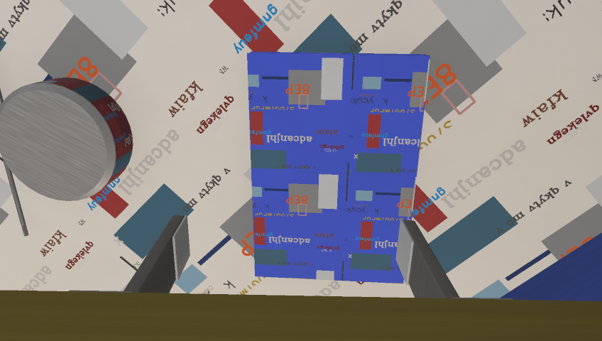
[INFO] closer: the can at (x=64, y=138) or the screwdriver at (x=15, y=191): The can
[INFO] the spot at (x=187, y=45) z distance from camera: 11.3 in
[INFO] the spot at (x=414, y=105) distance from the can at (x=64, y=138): 9.3 in
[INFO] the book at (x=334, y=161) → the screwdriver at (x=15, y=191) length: 9.9 in
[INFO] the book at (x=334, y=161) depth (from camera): 11.7 in
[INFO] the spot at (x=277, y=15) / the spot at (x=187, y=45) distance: 2.6 in
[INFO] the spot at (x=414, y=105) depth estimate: 11.0 in
